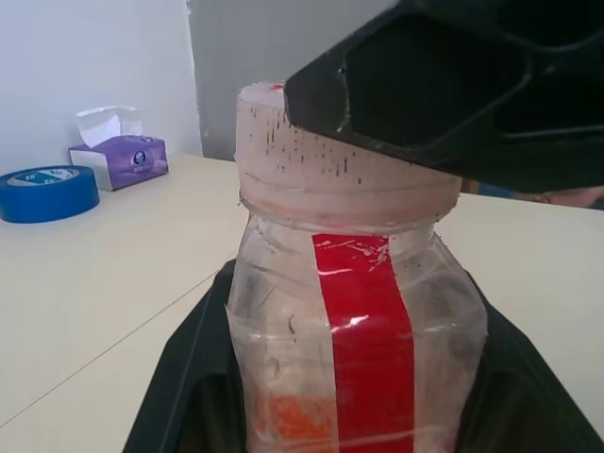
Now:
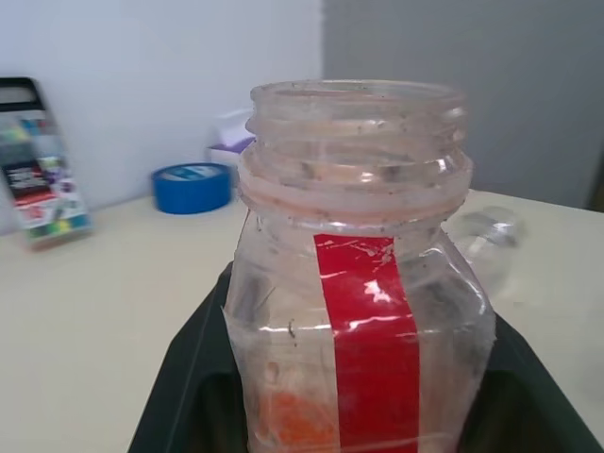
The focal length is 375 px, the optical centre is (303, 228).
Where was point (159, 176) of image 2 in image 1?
[3, 182]
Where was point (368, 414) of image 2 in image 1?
on the gripper
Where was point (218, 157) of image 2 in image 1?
[80, 158]
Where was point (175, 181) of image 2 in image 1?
[24, 187]
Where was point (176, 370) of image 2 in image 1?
on the gripper
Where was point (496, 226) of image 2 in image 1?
hidden
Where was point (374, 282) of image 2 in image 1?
moved
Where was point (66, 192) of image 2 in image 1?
out of view
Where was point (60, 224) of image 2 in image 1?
out of view
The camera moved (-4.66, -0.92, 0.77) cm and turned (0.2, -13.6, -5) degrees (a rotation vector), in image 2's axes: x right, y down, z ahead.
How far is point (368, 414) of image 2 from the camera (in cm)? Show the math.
Match in image 1: it moves with the camera, so can't triangulate
Depth: about 6.0 cm
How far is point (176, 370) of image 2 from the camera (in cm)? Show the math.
Match in image 1: it moves with the camera, so can't triangulate
Depth: about 6.1 cm
